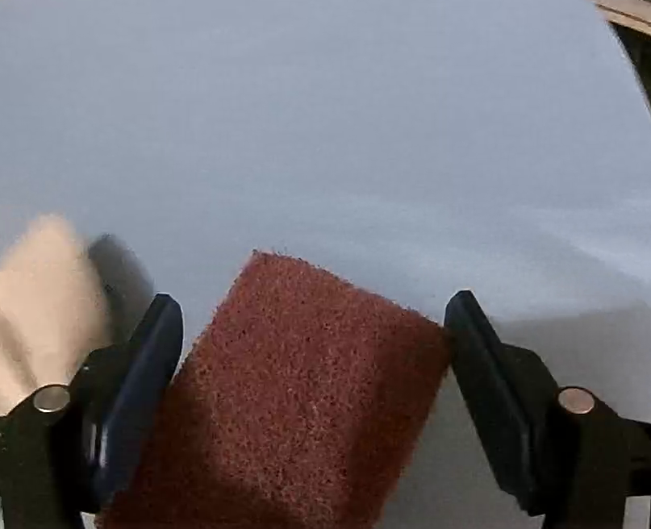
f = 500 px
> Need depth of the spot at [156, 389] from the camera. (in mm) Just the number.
95
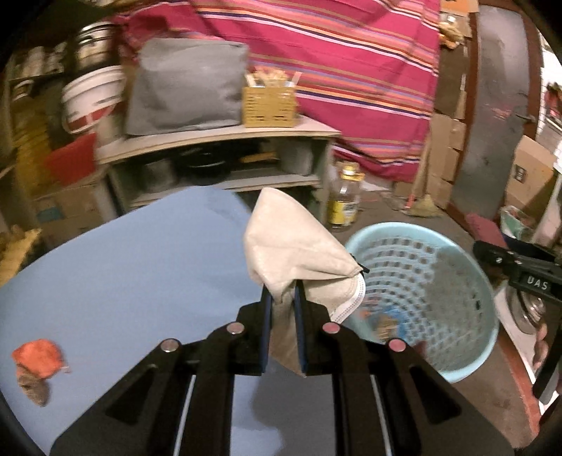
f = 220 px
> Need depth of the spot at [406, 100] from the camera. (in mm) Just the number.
965
